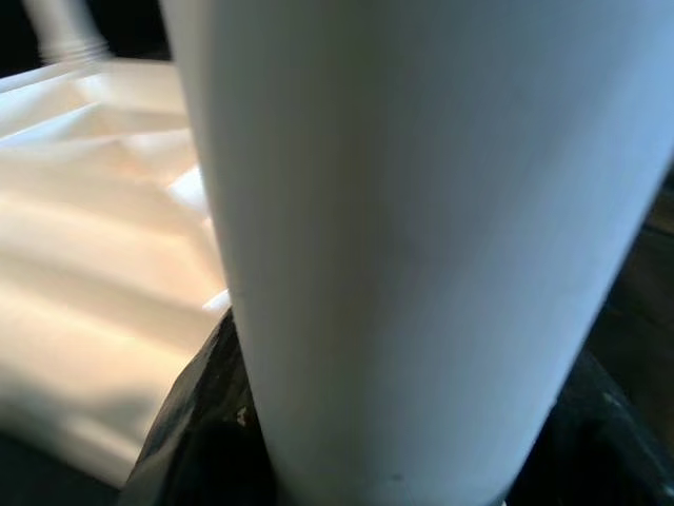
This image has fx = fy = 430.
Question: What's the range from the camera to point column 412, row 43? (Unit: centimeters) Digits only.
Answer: 4.1

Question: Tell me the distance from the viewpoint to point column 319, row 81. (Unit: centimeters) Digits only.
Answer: 4.4

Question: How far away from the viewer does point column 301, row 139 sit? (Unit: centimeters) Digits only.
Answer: 4.7

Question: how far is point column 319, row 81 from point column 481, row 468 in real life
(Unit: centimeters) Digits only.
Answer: 5.2

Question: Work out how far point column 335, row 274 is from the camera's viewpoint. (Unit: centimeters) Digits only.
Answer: 5.3

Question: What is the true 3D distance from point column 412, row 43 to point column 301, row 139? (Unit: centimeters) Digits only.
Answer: 1.5

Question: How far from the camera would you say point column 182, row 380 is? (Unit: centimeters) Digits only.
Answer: 6.6

